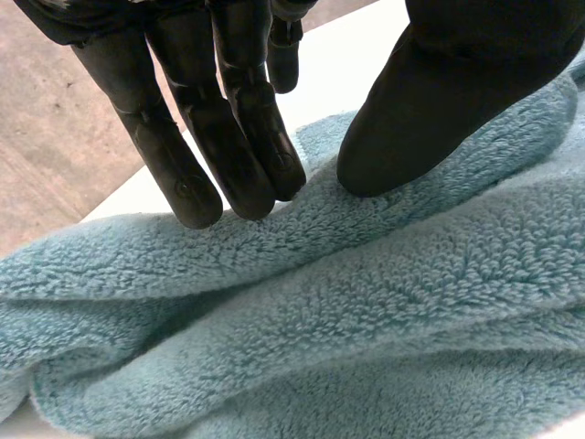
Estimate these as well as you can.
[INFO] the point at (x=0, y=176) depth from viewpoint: 51.0cm
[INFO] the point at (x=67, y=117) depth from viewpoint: 56.3cm
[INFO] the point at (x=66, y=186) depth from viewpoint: 56.7cm
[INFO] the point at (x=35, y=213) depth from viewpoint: 54.0cm
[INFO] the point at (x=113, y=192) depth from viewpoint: 61.3cm
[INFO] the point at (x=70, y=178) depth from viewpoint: 57.1cm
